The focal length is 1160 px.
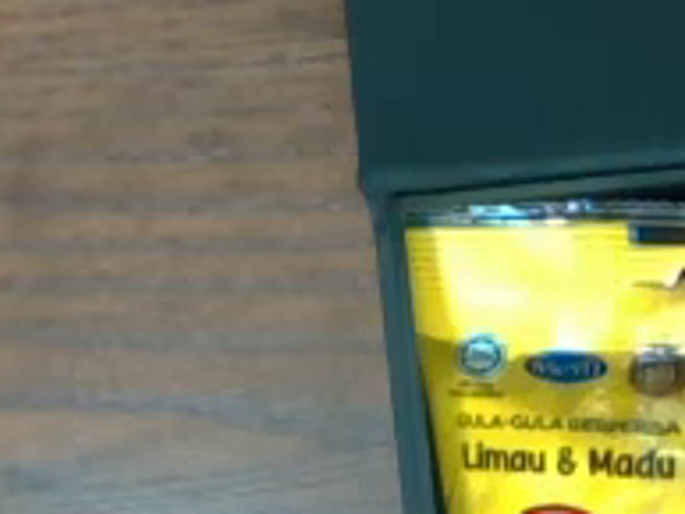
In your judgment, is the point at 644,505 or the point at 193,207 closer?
the point at 644,505

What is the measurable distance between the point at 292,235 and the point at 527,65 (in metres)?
0.091

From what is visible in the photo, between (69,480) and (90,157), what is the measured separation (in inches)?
3.09

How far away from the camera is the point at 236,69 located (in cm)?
28.4

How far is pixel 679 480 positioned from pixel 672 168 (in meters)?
0.054

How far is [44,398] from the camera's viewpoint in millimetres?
285

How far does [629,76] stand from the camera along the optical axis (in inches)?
8.18

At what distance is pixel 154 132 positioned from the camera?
0.285 m

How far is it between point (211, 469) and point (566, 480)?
0.329 feet

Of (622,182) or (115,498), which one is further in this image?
(115,498)

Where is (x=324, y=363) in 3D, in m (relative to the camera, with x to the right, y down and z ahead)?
(-0.005, 0.025, 0.282)

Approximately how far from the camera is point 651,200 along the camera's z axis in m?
0.217

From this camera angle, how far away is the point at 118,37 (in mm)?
286

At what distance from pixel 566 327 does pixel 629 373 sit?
1.4cm

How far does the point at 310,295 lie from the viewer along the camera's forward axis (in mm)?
283

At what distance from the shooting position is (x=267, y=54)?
0.932 ft

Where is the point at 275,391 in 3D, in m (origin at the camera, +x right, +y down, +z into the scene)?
(-0.017, 0.032, 0.283)

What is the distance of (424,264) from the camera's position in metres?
0.224

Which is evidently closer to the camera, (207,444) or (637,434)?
(637,434)

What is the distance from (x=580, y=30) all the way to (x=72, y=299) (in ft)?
0.468

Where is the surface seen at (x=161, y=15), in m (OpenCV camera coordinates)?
(-0.046, -0.061, 0.286)
